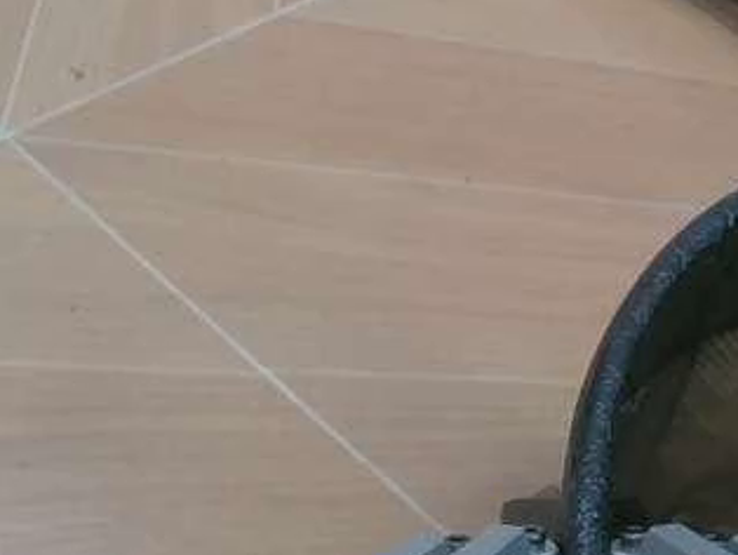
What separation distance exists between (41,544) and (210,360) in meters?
0.11

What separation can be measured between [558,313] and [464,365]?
7.1 cm

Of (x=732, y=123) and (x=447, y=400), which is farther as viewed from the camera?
(x=732, y=123)

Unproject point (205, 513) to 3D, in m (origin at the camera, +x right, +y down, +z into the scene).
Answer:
(-0.071, 0.104, 0.423)

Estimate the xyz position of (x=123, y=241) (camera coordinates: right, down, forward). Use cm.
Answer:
(-12.5, -1.9, 50.7)

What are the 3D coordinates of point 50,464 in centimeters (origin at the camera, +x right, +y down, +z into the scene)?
(-13.6, 8.2, 42.8)

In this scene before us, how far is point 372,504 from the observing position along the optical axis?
0.44m

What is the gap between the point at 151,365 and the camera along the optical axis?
465mm

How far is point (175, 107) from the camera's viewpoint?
1.880ft

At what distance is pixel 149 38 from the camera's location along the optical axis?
23.91 inches

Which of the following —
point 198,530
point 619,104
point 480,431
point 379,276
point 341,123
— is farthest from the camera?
point 619,104

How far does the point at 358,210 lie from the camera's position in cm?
54.7

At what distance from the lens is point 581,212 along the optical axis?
577 mm

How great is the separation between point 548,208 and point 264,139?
0.581 ft

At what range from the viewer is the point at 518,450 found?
465mm

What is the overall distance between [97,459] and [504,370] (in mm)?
203

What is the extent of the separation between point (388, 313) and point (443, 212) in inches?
3.35

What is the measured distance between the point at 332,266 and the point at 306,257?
0.01m

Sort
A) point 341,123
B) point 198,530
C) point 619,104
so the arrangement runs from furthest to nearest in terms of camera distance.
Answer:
point 619,104 → point 341,123 → point 198,530

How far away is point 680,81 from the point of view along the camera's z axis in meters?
0.68

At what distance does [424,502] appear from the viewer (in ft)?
1.45

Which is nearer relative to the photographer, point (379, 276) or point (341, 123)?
point (379, 276)

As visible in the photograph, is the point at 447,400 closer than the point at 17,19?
Yes
